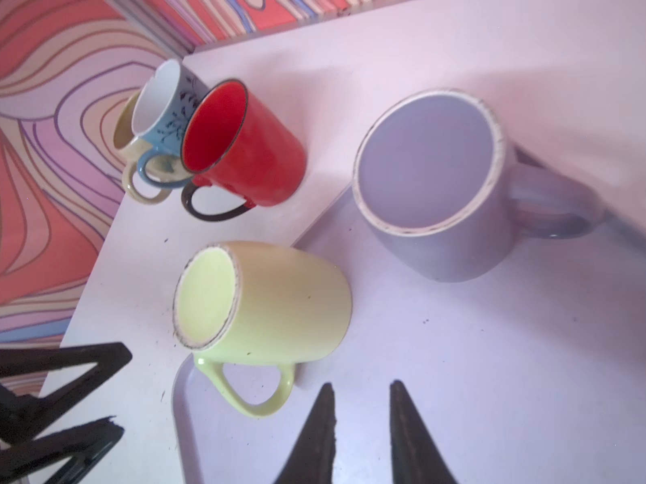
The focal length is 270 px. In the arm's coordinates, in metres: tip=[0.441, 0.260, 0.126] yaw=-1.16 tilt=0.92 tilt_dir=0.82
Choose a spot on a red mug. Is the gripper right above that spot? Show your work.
Red mug: pixel (242, 154)
Where the gripper would land: (428, 372)
Error right in the image ≈ -0.123 m
Error up in the image ≈ 0.159 m
Image right, in the arm's axes = (cos(yaw), sin(yaw)) = (cos(-1.16), sin(-1.16)) = (0.399, -0.917)
Image up, in the arm's axes = (-sin(yaw), cos(yaw)) = (0.917, 0.399)
Move = error right * image right + error up * image up = -0.123 * (0.399, -0.917) + 0.159 * (0.917, 0.399) = (0.097, 0.176) m
New position = tip + move = (0.441, 0.260) + (0.097, 0.176) = (0.538, 0.436) m
Length of the move = sqrt(0.097^2 + 0.176^2) = 0.201 m
Lined up (within 0.02 m)? 0.201 >= 0.02, so no
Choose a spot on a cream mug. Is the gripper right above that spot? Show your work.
Cream mug: pixel (164, 167)
Where the gripper would land: (428, 372)
Error right in the image ≈ -0.301 m
Error up in the image ≈ 0.218 m
Image right, in the arm's axes = (cos(yaw), sin(yaw)) = (cos(-1.16), sin(-1.16)) = (0.399, -0.917)
Image up, in the arm's axes = (-sin(yaw), cos(yaw)) = (0.917, 0.399)
Move = error right * image right + error up * image up = -0.301 * (0.399, -0.917) + 0.218 * (0.917, 0.399) = (0.080, 0.363) m
New position = tip + move = (0.441, 0.260) + (0.080, 0.363) = (0.521, 0.623) m
Length of the move = sqrt(0.080^2 + 0.363^2) = 0.372 m
Lined up (within 0.02 m)? 0.372 >= 0.02, so no
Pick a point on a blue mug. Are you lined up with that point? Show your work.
Blue mug: pixel (174, 91)
Where the gripper would land: (428, 372)
Error right in the image ≈ -0.188 m
Error up in the image ≈ 0.226 m
Image right, in the arm's axes = (cos(yaw), sin(yaw)) = (cos(-1.16), sin(-1.16)) = (0.399, -0.917)
Image up, in the arm's axes = (-sin(yaw), cos(yaw)) = (0.917, 0.399)
Move = error right * image right + error up * image up = -0.188 * (0.399, -0.917) + 0.226 * (0.917, 0.399) = (0.132, 0.263) m
New position = tip + move = (0.441, 0.260) + (0.132, 0.263) = (0.573, 0.523) m
Length of the move = sqrt(0.132^2 + 0.263^2) = 0.294 m
Lined up (within 0.02 m)? 0.294 >= 0.02, so no
